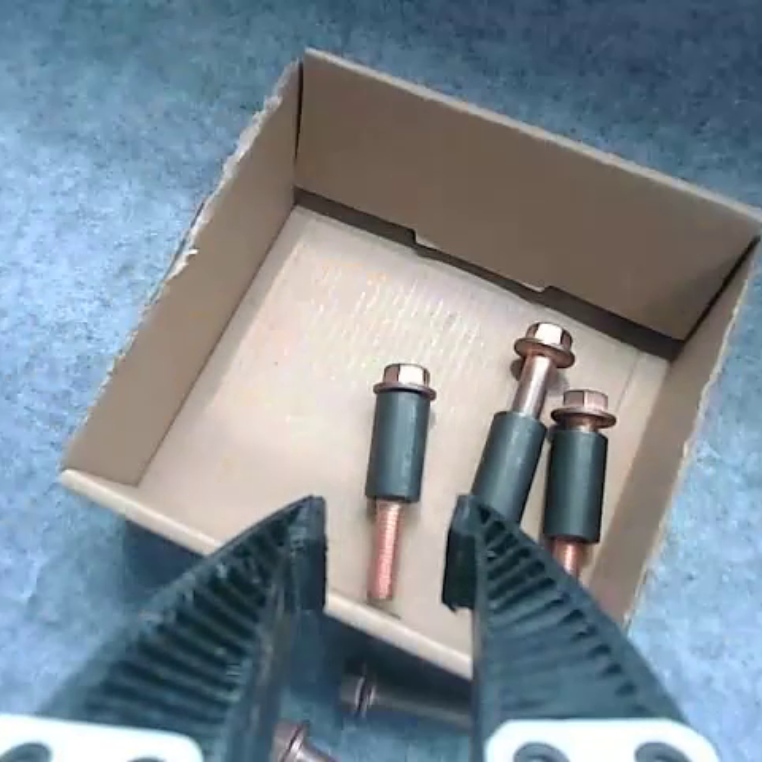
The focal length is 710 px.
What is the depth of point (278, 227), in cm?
26.3
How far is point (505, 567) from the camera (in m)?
0.106
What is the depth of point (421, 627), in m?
0.224
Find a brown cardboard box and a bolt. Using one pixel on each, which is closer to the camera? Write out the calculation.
Brown cardboard box: at (386, 221), depth ~ 26.5 cm
Bolt: at (545, 348), depth ~ 23.1 cm
Compare the depths: 23.1 < 26.5
Closer to the camera: bolt
